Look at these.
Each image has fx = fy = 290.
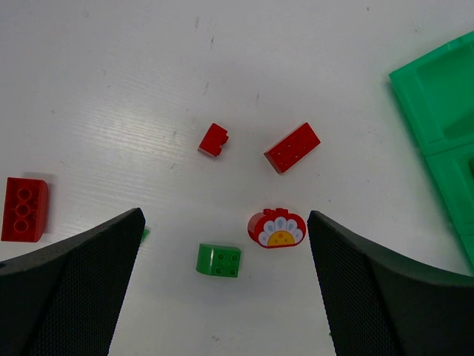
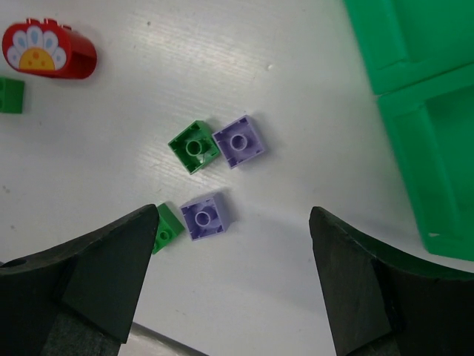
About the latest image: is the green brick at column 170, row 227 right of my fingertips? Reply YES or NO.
NO
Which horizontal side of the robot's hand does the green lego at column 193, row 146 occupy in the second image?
left
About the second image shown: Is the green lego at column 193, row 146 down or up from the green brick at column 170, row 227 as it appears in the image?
up
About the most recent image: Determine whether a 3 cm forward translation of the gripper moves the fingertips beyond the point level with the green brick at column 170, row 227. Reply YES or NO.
NO
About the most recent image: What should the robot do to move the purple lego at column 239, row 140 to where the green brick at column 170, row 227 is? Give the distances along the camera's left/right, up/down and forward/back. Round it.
left: 6 cm, down: 7 cm, forward: 2 cm
